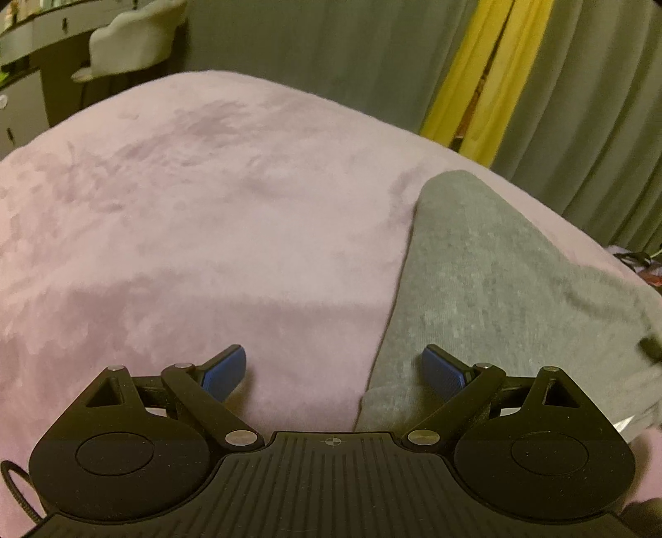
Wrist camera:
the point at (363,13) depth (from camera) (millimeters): 824
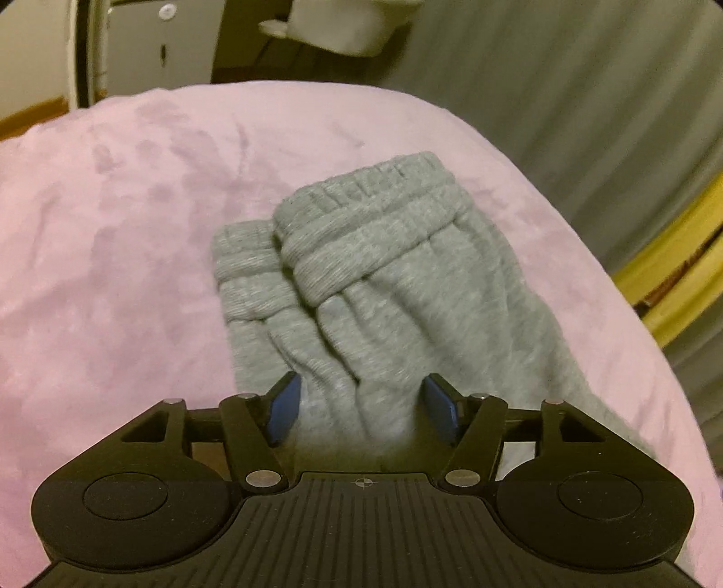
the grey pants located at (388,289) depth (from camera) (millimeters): 151
